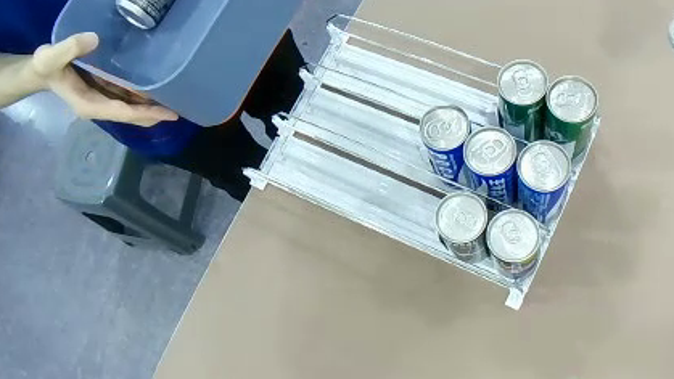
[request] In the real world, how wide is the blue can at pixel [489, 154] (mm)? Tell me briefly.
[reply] roughly 46 millimetres
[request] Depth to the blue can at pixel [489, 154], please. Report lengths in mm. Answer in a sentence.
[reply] It's 551 millimetres away.
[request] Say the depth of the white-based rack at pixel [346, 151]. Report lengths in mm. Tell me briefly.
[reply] 732 millimetres or so.
